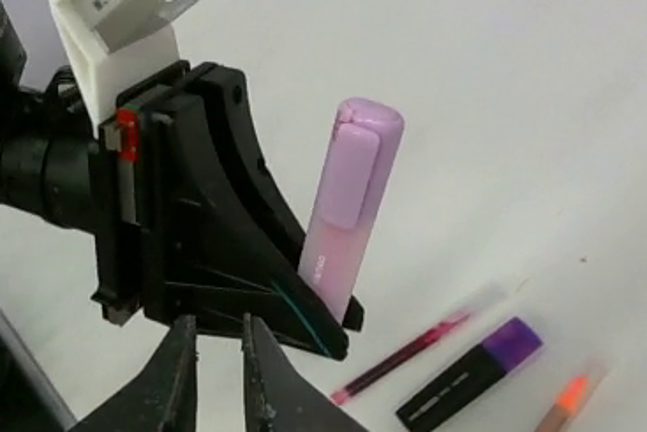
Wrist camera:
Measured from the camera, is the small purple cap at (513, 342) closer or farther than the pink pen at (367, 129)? farther
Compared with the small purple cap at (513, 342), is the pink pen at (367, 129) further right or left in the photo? left
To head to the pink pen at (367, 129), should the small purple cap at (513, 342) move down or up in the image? up
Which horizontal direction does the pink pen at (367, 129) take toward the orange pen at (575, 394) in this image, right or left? right
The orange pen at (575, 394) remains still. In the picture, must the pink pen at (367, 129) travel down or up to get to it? down
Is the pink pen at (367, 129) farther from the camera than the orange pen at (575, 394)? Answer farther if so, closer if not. closer
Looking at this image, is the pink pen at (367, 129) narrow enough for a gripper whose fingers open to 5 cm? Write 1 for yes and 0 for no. 1
